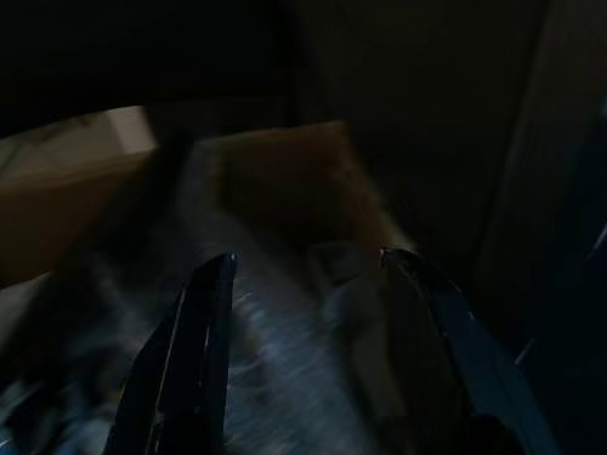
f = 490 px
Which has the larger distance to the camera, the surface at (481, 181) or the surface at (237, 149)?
the surface at (481, 181)

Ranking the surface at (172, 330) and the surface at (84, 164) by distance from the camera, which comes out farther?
the surface at (84, 164)

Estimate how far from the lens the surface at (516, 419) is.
2.7 inches

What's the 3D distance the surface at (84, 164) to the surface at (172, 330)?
14.6 inches

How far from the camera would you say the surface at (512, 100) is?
15.6 inches

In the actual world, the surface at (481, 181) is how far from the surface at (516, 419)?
16.9 inches

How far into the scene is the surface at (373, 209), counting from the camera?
14.5 inches

